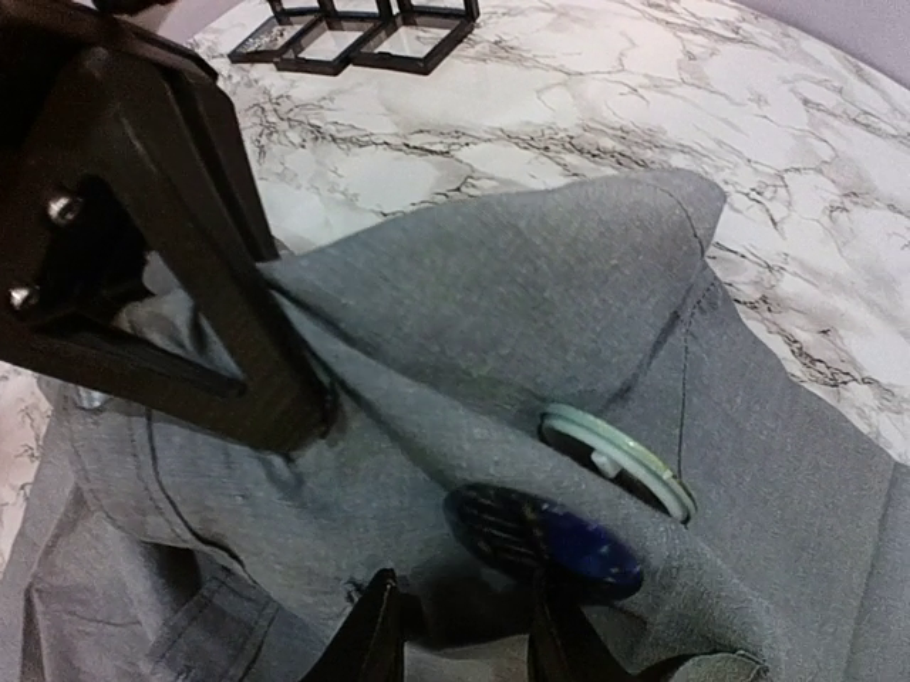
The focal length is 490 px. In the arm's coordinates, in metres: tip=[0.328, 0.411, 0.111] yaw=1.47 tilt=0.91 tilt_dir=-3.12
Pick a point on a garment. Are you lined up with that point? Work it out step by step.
Garment: at (457, 318)
Going straight down, the gripper lands at: (466, 587)
Offset right in the image ≈ 0.005 m
Offset up in the image ≈ 0.052 m
Image right, in the arm's axes = (cos(yaw), sin(yaw)) = (cos(1.47), sin(1.47)) = (0.101, 0.995)
Image up, in the arm's axes = (-sin(yaw), cos(yaw)) = (-0.995, 0.101)
Move = offset right × image right + offset up × image up = 0.005 × (0.101, 0.995) + 0.052 × (-0.995, 0.101) = (-0.051, 0.010) m
Goal = tip + move = (0.328, 0.411) + (-0.051, 0.010) = (0.277, 0.421) m
Distance to move = √((-0.051)² + 0.010²) = 0.052 m
Lined up (within 0.02 m)? 0.052 ≥ 0.02, so no
